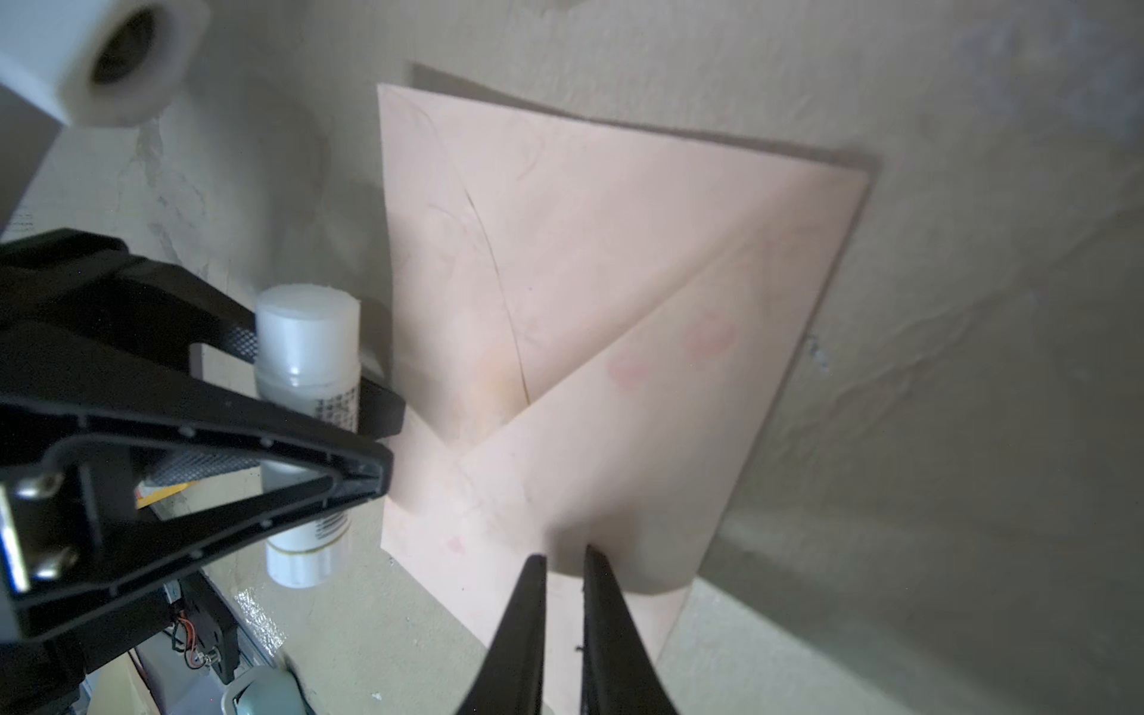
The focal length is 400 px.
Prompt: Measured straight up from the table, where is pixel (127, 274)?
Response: about 51 millimetres

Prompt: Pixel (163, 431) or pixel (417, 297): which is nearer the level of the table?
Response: pixel (417, 297)

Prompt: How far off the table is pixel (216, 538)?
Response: about 56 millimetres

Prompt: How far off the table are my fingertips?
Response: about 20 millimetres

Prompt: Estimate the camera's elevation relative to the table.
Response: about 87 millimetres

